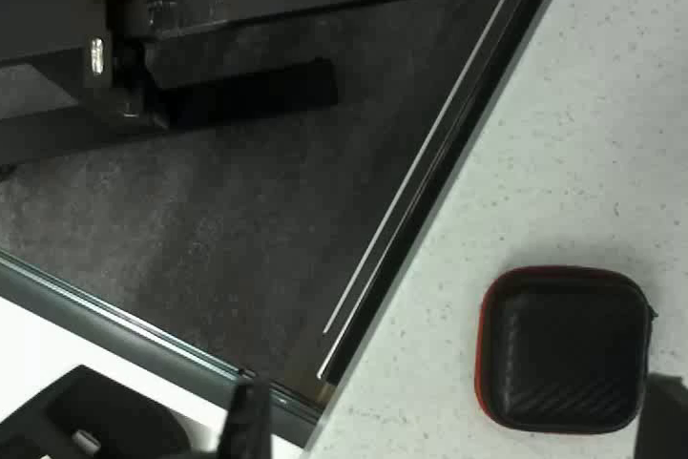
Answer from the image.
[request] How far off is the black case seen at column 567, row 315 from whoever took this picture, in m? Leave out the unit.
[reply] 0.294
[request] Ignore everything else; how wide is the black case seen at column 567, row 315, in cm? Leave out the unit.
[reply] 7.0
